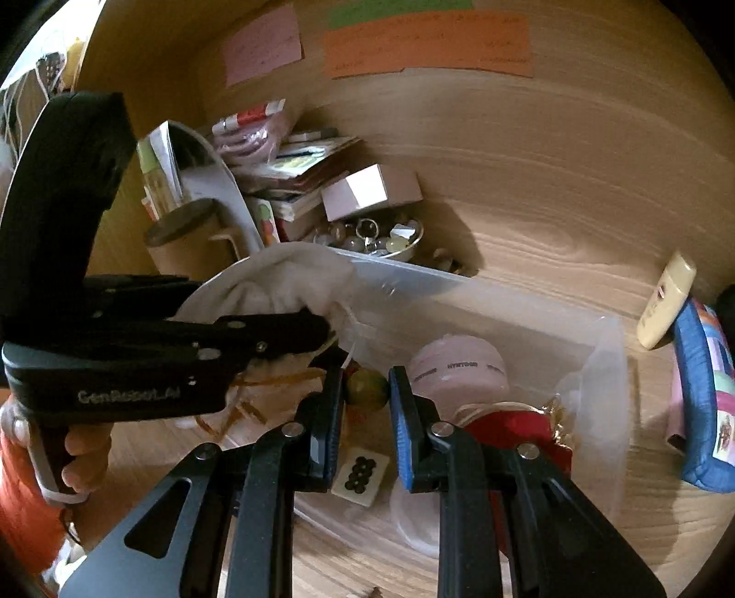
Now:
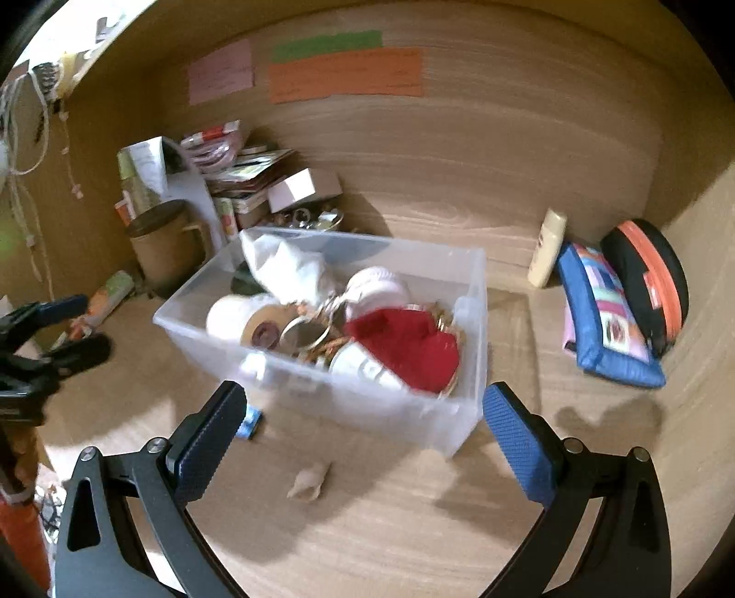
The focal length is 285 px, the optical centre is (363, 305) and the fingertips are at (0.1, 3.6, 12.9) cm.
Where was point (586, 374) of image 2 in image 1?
[687, 485]
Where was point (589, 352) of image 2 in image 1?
[698, 466]
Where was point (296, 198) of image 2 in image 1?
[360, 205]
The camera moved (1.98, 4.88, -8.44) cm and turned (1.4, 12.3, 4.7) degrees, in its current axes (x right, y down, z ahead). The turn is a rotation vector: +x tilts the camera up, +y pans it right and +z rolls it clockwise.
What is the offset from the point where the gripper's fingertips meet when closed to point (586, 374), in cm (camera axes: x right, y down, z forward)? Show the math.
Same point in image 1: (687, 485)
Lens distortion: too large to triangulate
Depth: about 21.4 cm
Right of the camera: about 22.4 cm
Down from the camera: about 6.9 cm
From the fingertips = (right, down, depth) - fingertips = (22.4, 6.9, 21.4) - (0.1, 3.6, 12.9) = (22.3, 3.3, 8.5) cm
Between the fingers? no
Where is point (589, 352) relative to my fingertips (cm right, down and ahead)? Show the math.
Same point in image 1: (698, 466)
Lens distortion: too large to triangulate
Depth: about 17.9 cm
Right of the camera: about 18.8 cm
Down from the camera: about 3.9 cm
From the fingertips = (right, down, depth) - fingertips = (18.8, 3.9, 17.9) - (0.1, 3.6, 12.9) = (18.7, 0.3, 5.0) cm
Between the fingers? no
